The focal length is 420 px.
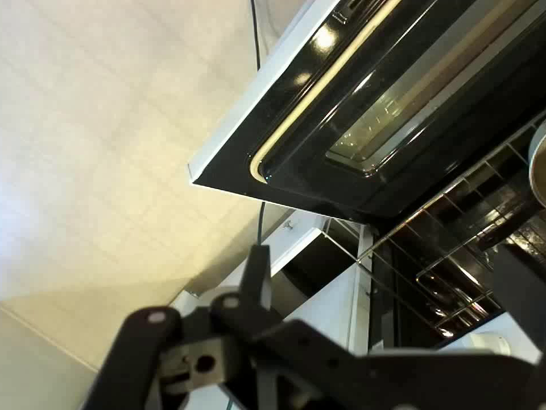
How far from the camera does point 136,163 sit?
1.476 m

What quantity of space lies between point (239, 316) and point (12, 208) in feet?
6.221

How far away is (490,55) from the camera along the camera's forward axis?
2.075 ft

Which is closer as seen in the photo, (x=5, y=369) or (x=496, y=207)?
(x=496, y=207)

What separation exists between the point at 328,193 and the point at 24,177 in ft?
4.328

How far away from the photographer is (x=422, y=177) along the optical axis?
0.828 meters

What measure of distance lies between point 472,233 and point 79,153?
1310mm

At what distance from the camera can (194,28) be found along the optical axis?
3.947 ft

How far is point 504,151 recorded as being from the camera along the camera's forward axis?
636 mm

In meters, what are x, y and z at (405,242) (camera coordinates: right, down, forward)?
(0.268, 0.076, 0.823)

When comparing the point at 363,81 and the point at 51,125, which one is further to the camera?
the point at 51,125

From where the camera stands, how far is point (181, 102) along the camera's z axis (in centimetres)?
132.3

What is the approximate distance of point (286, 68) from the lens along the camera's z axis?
563mm

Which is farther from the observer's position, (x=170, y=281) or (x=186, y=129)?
(x=170, y=281)

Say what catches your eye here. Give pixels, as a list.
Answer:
- oven rack [450,188]

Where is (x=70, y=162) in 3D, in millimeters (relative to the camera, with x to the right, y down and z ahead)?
(-713, -152, 1538)

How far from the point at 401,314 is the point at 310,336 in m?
0.723

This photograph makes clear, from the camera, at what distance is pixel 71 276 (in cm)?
183.3
